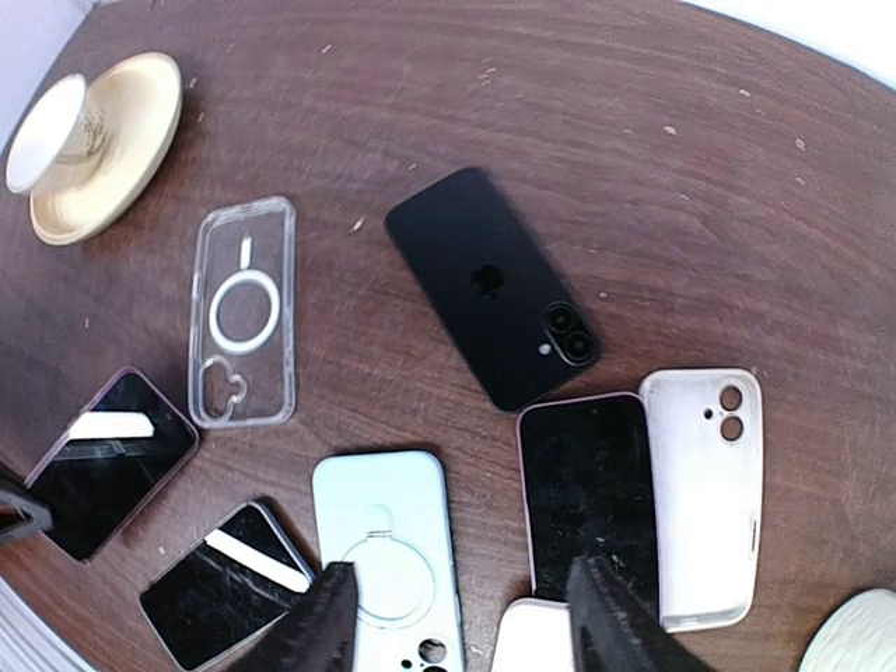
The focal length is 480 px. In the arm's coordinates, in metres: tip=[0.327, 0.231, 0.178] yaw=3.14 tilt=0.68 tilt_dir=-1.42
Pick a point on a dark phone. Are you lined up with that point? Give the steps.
Dark phone: pixel (583, 447)
Spot straight below the gripper: (498, 507)
Error right in the picture ~ 0.046 m
Error up in the picture ~ 0.031 m
Picture right, in the arm's axes = (cos(yaw), sin(yaw)) = (cos(3.14), sin(3.14)) = (-1.000, 0.002)
Picture up, in the arm's axes = (-sin(yaw), cos(yaw)) = (-0.002, -1.000)
Move = error right * picture right + error up * picture up = 0.046 * (-1.000, 0.002) + 0.031 * (-0.002, -1.000) = (-0.046, -0.031) m
New position = tip + move = (0.327, 0.231) + (-0.046, -0.031) = (0.281, 0.200) m
Distance to move = sqrt((-0.046)**2 + (-0.031)**2) = 0.055 m
Lined up (within 0.02 m)? 0.055 >= 0.02, so no
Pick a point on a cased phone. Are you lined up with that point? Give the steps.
Cased phone: pixel (704, 413)
Spot straight below the gripper: (498, 507)
Error right in the picture ~ 0.121 m
Error up in the picture ~ 0.045 m
Picture right, in the arm's axes = (cos(yaw), sin(yaw)) = (cos(3.14), sin(3.14)) = (-1.000, 0.002)
Picture up, in the arm's axes = (-sin(yaw), cos(yaw)) = (-0.002, -1.000)
Move = error right * picture right + error up * picture up = 0.121 * (-1.000, 0.002) + 0.045 * (-0.002, -1.000) = (-0.121, -0.045) m
New position = tip + move = (0.327, 0.231) + (-0.121, -0.045) = (0.206, 0.186) m
Distance to move = sqrt((-0.121)**2 + (-0.045)**2) = 0.129 m
Lined up (within 0.02 m)? 0.129 >= 0.02, so no
